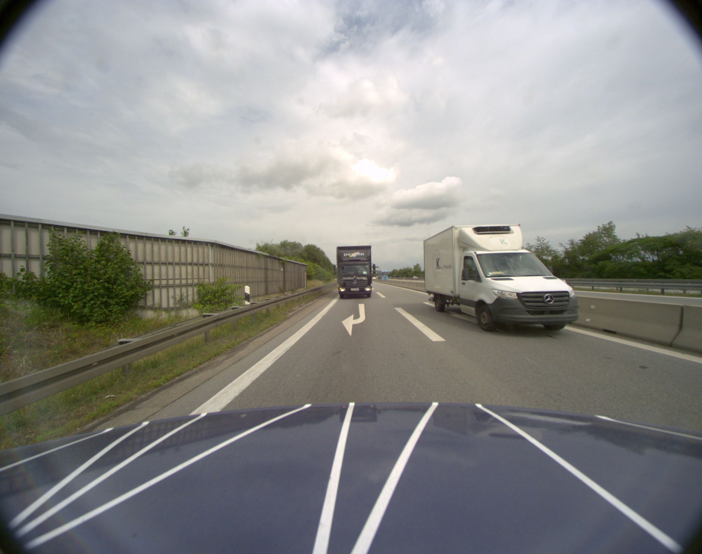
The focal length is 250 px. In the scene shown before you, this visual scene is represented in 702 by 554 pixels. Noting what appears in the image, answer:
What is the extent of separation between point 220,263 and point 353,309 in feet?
20.8

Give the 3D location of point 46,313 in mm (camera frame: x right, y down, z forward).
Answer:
(-7449, 810, 5995)

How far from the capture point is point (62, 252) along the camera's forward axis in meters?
5.74

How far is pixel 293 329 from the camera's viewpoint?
7999mm

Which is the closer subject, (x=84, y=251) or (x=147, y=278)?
(x=84, y=251)

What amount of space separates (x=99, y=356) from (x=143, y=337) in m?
1.02

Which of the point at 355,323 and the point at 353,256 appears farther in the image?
the point at 353,256

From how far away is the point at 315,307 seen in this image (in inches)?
531

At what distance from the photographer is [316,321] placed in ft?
30.3

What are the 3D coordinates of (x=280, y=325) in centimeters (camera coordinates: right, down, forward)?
(-254, 161, 866)

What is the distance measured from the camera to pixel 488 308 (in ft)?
23.2

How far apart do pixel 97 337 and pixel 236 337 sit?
3078mm

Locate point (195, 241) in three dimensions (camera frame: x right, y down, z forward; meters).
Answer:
(-5.62, -1.36, 8.85)

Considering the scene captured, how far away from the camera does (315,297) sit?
19395 millimetres

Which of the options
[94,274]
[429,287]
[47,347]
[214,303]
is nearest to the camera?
[47,347]

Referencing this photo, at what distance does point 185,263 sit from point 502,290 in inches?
409

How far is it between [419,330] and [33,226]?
9968 millimetres

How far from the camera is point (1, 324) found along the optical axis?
529 centimetres

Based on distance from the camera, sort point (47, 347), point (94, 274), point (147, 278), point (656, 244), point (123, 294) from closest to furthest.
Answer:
1. point (47, 347)
2. point (94, 274)
3. point (123, 294)
4. point (147, 278)
5. point (656, 244)

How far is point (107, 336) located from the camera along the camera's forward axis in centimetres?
603

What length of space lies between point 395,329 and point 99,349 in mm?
7427

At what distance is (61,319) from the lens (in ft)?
19.0

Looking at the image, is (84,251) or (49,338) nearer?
(49,338)
